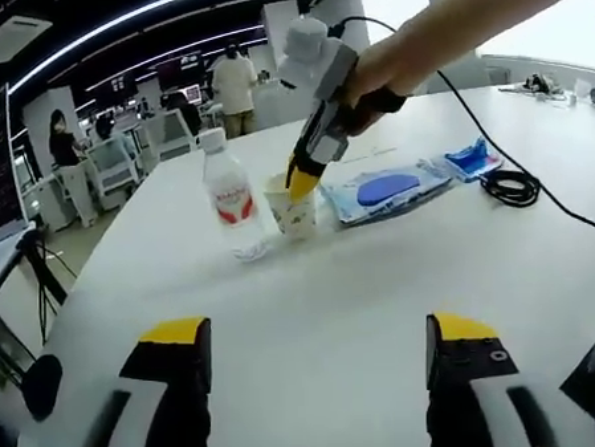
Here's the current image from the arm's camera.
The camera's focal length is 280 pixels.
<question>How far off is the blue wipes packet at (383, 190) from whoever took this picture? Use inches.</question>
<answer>around 16.8 in</answer>
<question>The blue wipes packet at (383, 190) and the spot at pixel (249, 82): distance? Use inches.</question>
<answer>around 102.8 in</answer>
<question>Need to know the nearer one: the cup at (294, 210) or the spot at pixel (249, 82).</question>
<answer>the cup at (294, 210)</answer>
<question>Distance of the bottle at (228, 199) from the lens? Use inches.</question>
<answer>around 12.8 in</answer>
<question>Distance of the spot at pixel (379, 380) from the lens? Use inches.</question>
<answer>around 7.8 in</answer>
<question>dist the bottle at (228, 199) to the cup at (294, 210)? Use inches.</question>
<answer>around 3.5 in</answer>
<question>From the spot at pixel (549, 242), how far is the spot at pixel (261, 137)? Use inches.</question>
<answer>around 37.6 in</answer>
